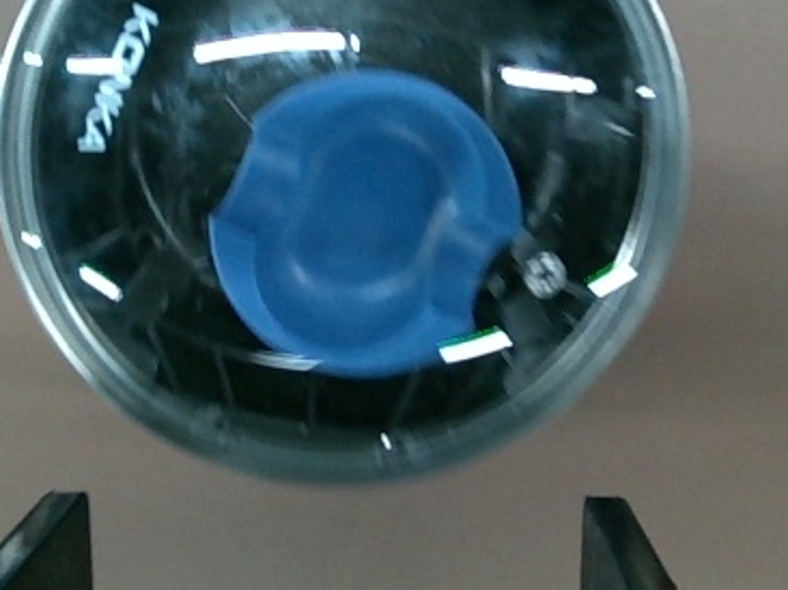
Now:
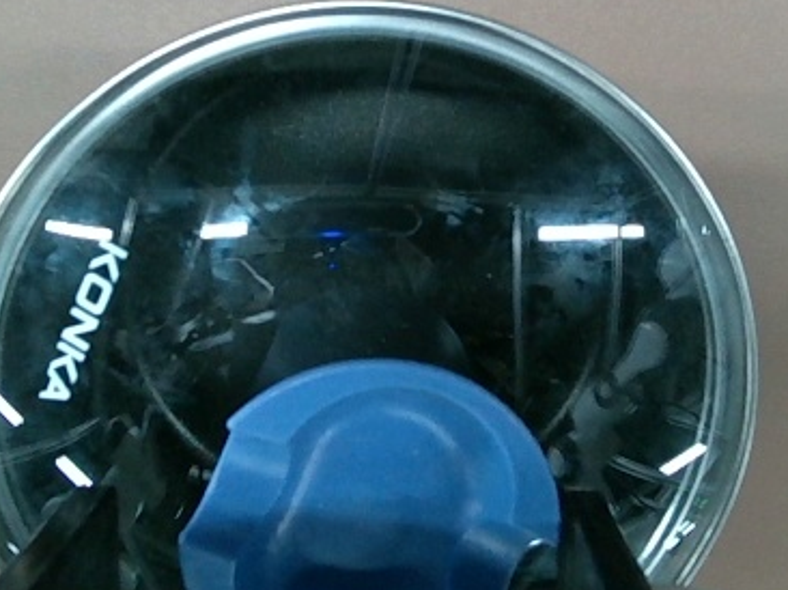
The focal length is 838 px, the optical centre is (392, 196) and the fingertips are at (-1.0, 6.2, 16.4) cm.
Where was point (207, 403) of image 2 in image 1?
[224, 150]
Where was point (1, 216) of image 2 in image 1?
out of view
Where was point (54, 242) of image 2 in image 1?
[89, 18]
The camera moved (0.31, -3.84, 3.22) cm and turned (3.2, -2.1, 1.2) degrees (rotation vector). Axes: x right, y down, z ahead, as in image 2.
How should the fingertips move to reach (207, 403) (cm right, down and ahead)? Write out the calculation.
Same point in image 1: (224, 150)
Lens distortion: small
Without the rotation = (224, 150) rotated by (-3.2, 2.1, -1.2) degrees = (256, 200)
Parallax in y = 200 - 403 = -203 px
Pixels from centre = 200 - 196 = 4 px
Depth = (focal length * move down - pixels from centre * move ahead) / parallax = (838 * (-3.84) - 4 * 3.22) / (-203) = (-3217.92 - 12.88) / (-203) = -3230.8 / (-203) = 15.9 cm
Right of the camera = (x - centre x) * depth / focal length = (207 - 392) * 15.9 / 838 = -3.5 cm
Down from the camera = (y - centre y) * depth / focal length = (403 - 196) * 15.9 / 838 = 3.9 cm
From the fingertips = (right, down, depth) - fingertips = (-3.5, 3.9, 15.9) - (-1.0, 6.2, 16.4) = (-2.5, -2.3, -0.5) cm
Is that point where the fingertips would close? no
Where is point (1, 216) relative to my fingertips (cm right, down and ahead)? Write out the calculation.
Same point in image 1: out of view, so can't triangulate
Estimated depth ≈ 16.6 cm
Right of the camera = (x - centre x) * depth / focal length = (1 - 392) * 16.6 / 838 = -7.7 cm
Down from the camera = (y - centre y) * depth / focal length = (216 - 196) * 16.6 / 838 = 0.4 cm
From the fingertips = (right, down, depth) - fingertips = (-7.7, 0.4, 16.6) - (-1.0, 6.2, 16.4) = (-6.7, -5.8, 0.2) cm
Is that point where the fingertips would close? no
